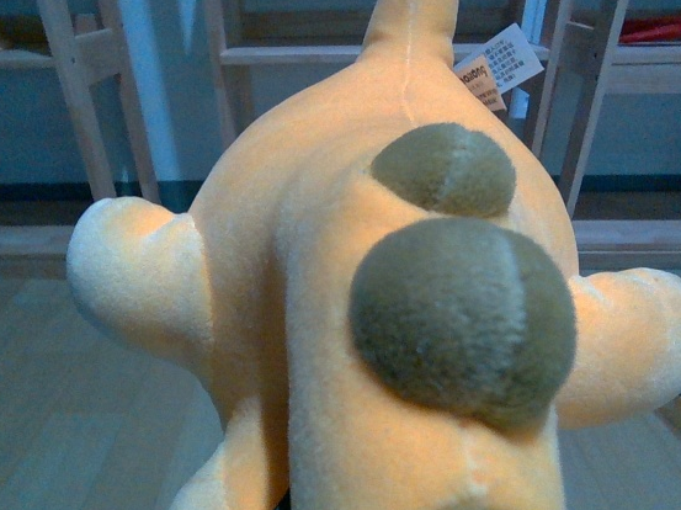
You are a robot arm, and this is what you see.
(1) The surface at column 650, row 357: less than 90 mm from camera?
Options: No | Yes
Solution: No
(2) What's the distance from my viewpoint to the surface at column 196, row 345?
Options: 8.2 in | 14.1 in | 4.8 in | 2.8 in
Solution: 4.8 in
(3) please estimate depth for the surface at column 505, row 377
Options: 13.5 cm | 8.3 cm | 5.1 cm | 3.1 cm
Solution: 5.1 cm
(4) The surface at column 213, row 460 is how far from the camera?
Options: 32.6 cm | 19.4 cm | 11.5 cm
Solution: 11.5 cm
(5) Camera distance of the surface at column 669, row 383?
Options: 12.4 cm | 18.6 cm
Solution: 12.4 cm
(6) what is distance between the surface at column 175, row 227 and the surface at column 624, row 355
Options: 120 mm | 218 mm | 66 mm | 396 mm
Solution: 120 mm
